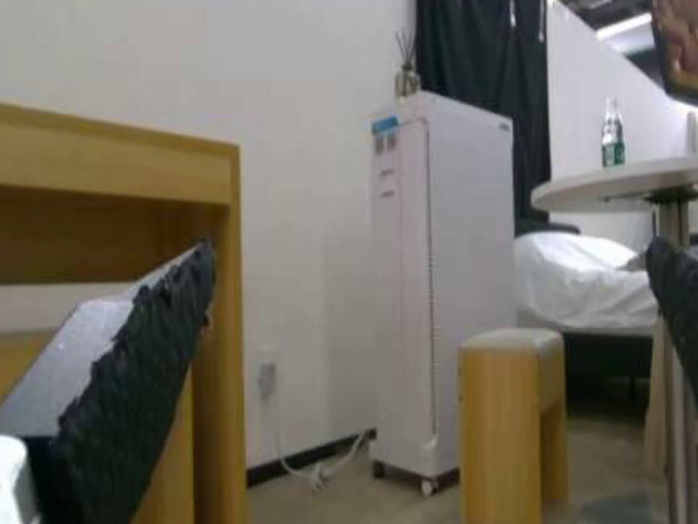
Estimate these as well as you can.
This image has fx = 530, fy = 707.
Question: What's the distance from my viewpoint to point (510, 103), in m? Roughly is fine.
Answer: The depth is 3.29 m.

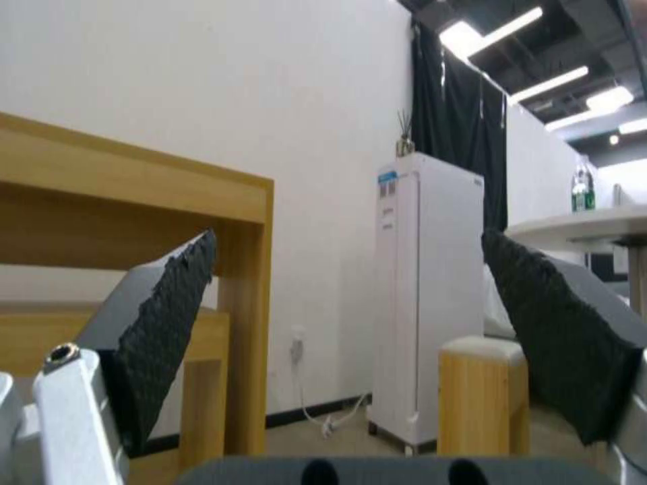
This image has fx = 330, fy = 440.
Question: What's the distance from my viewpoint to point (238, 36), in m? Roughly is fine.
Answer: The depth is 1.64 m.

